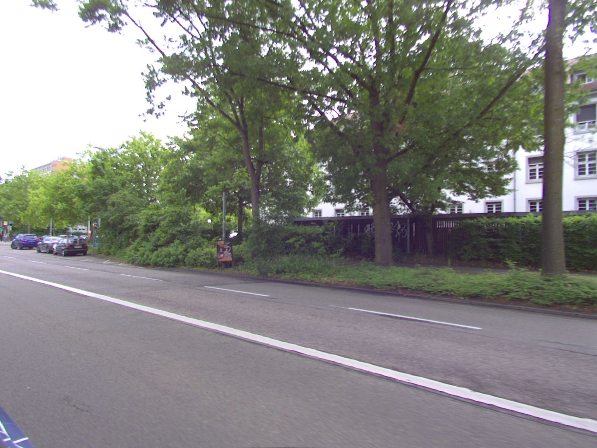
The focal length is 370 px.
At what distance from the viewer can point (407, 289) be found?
33.5 ft

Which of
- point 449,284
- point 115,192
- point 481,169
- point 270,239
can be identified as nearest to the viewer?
point 449,284

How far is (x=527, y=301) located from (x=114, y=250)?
2442 cm

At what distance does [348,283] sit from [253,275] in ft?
13.6

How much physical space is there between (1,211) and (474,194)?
7162 cm

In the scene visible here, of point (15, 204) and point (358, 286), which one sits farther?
point (15, 204)

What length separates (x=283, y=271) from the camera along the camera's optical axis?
13523mm

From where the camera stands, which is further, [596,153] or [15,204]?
[15,204]

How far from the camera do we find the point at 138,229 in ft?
75.2

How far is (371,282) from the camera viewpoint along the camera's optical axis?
36.2ft

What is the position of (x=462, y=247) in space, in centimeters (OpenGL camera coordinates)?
(859, -121, -1983)

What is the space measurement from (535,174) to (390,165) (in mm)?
23012

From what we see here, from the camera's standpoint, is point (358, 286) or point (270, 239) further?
point (270, 239)

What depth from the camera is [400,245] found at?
25.8 meters

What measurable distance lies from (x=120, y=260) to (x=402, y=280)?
18.9 meters

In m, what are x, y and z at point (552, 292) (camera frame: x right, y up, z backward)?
(5.56, -1.47, -8.38)

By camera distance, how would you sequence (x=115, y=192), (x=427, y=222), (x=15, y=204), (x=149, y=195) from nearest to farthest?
(x=427, y=222) → (x=115, y=192) → (x=149, y=195) → (x=15, y=204)

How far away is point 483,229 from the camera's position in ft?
60.1

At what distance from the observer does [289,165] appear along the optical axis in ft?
86.3

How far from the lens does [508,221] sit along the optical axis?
16.9 m

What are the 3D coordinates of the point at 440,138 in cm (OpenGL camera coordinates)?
(512, 300, -1359)

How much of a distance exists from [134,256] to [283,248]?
11066 millimetres

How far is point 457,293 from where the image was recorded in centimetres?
943
